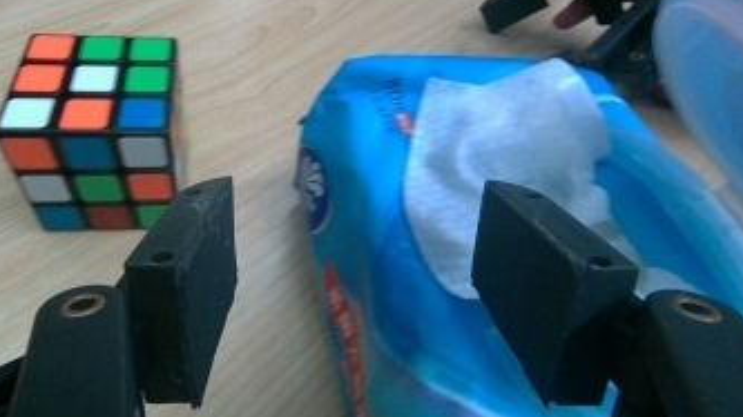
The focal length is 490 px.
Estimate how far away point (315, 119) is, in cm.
18.0
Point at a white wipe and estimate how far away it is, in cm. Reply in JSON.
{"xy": [514, 130], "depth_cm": 14.7}
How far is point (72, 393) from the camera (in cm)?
5.2
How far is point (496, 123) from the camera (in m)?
0.15
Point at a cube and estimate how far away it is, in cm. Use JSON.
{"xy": [88, 128], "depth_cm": 16.0}
